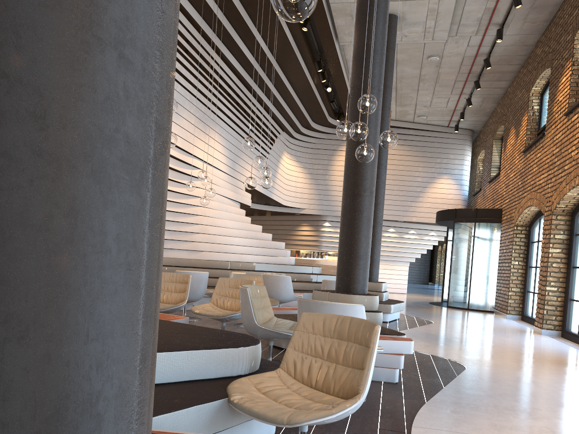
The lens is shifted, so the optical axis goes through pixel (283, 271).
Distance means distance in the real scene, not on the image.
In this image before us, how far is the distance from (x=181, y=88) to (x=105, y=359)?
8965mm

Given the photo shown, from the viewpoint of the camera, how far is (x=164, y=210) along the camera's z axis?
23.8 inches

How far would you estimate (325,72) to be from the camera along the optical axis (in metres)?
13.2

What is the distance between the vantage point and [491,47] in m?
11.3

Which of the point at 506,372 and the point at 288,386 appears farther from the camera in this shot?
the point at 506,372

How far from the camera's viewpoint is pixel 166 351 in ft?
8.20

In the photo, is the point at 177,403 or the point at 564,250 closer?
the point at 177,403

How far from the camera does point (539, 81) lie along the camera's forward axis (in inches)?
424

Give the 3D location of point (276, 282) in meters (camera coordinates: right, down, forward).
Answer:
(-0.13, 0.19, 8.54)

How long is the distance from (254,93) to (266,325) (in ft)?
30.7

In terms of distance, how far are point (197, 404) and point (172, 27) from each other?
75.5 inches

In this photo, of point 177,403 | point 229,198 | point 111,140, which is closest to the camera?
point 111,140

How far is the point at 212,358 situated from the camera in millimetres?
2642

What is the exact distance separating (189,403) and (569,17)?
9976 mm

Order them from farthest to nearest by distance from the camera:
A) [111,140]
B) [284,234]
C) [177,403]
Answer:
[284,234] > [177,403] > [111,140]

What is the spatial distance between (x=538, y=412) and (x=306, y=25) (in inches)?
348

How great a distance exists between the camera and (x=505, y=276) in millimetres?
12273

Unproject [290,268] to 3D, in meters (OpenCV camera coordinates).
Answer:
(0.15, -0.06, 11.36)

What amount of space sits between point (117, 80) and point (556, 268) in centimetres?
986

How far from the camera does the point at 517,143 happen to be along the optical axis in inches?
474

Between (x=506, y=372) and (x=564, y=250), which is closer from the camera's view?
(x=506, y=372)

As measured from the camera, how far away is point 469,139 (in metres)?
17.9

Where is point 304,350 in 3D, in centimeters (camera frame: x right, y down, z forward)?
(12, 44, 276)
